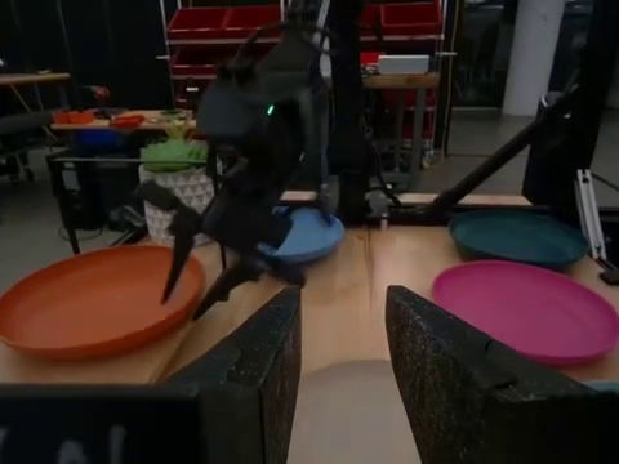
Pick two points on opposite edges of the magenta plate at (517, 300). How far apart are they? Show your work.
Actual size ~ 19.1 cm
Edge pixels: (457, 267), (608, 350)
Apparent size = sqrt((608 - 457)**2 + (350 - 267)**2) = 172 px
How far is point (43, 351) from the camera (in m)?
0.347
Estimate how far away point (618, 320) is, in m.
0.444
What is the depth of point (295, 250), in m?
0.647
